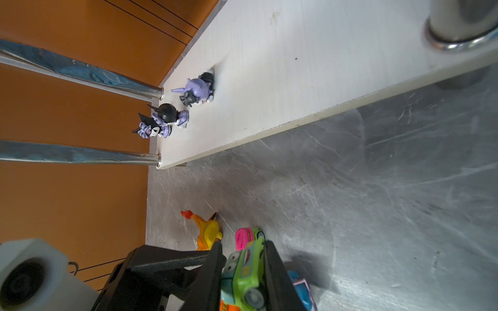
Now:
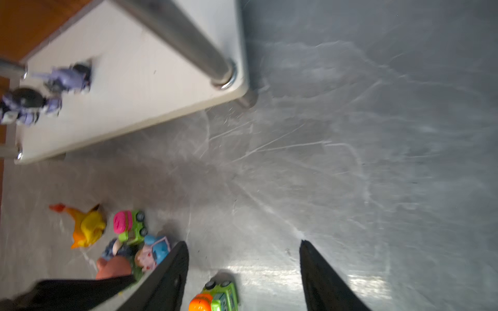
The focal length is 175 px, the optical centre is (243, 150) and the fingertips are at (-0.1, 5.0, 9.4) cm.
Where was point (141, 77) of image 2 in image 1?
[275, 71]
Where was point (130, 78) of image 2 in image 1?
[260, 75]
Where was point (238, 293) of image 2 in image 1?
out of view
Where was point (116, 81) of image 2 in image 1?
[241, 84]
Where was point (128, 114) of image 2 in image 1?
[260, 119]
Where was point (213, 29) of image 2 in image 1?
out of view
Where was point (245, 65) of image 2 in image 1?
out of view
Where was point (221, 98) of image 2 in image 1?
[455, 69]
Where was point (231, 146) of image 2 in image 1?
[419, 156]
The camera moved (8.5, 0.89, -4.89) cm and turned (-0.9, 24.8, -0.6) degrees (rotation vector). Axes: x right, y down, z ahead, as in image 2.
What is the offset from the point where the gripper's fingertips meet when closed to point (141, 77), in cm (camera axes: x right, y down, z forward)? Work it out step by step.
Match in image 1: (275, 71)
Lens distortion: small
Corrected for the turn = (275, 71) rotated by (0.9, -24.8, 0.6) degrees = (199, 66)
Parallax in x = 199 - 141 = 58 px
Pixels from centre = 199 - 243 = -44 px
Depth = (focal length · move right - pixels from centre · move ahead) / parallax = (175 · 8.5 - (-44) · (-4.89)) / 58 = (1487.5 - 215.16) / 58 = 1272.34 / 58 = 21.9 cm
Right of the camera ≈ -12.7 cm
Down from the camera ≈ -8.5 cm
Offset = (right, down, depth) - fingertips = (-12.7, -8.5, 21.9) - (-0.1, 5.0, 9.4) = (-12.6, -13.5, 12.5) cm
Is that point where the fingertips would close? no
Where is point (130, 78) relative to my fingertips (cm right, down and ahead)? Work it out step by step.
Match in image 1: (260, 75)
Lens distortion: small
Corrected for the turn = (260, 75) rotated by (0.9, -24.8, 0.6) degrees = (183, 67)
Parallax in x = 183 - 130 = 53 px
Pixels from centre = 183 - 243 = -60 px
Depth = (focal length · move right - pixels from centre · move ahead) / parallax = (175 · 8.5 - (-60) · (-4.89)) / 53 = (1487.5 - 293.4) / 53 = 1194.1 / 53 = 22.5 cm
Right of the camera ≈ -14.4 cm
Down from the camera ≈ -8.8 cm
Offset = (right, down, depth) - fingertips = (-14.4, -8.8, 22.5) - (-0.1, 5.0, 9.4) = (-14.3, -13.8, 13.1) cm
Is that point where the fingertips would close? no
